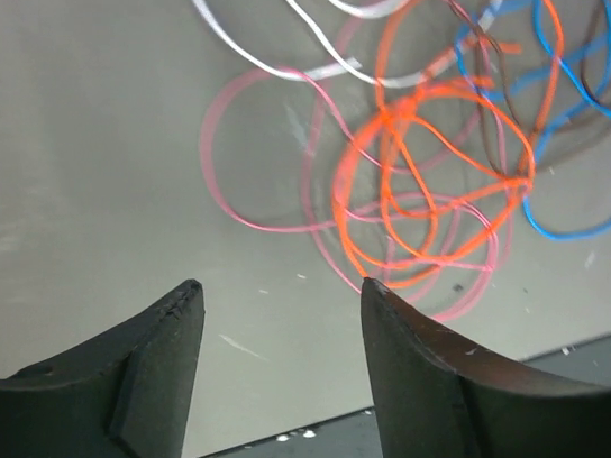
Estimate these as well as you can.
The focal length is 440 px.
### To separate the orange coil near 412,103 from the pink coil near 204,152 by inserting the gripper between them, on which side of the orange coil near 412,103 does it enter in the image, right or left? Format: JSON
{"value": "left"}

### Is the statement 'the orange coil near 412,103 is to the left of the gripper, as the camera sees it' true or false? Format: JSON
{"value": "false"}

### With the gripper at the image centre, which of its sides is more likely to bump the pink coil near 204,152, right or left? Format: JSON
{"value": "left"}

